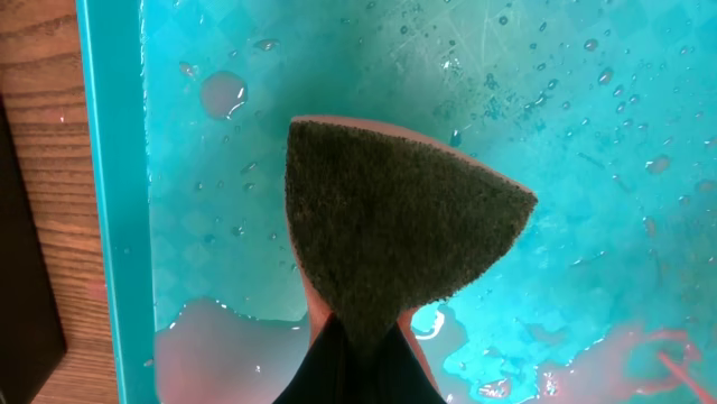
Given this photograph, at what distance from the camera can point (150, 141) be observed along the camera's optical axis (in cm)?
16.3

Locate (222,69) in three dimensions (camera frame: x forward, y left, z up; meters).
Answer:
(0.152, 0.058, 0.056)

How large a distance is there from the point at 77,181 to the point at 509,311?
0.742 feet

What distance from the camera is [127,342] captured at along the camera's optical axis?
7.47 inches

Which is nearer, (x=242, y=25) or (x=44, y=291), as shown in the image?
(x=242, y=25)

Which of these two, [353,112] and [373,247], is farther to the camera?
[353,112]

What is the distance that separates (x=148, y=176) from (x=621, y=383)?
0.28 metres

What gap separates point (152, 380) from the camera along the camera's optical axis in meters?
0.21

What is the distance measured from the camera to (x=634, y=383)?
207 millimetres

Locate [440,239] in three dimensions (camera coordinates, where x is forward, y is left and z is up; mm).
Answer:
(84, -19, -8)

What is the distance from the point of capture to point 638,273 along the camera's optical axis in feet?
0.59

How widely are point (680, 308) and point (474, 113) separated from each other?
0.15m

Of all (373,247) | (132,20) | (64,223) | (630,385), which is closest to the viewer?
(373,247)

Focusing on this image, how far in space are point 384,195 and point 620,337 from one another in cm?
19.1

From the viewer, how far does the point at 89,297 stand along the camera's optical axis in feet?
0.65

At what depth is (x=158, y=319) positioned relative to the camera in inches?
7.81

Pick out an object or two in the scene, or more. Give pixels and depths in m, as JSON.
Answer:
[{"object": "sponge", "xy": [391, 225], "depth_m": 0.083}]

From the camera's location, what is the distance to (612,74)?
0.490 ft
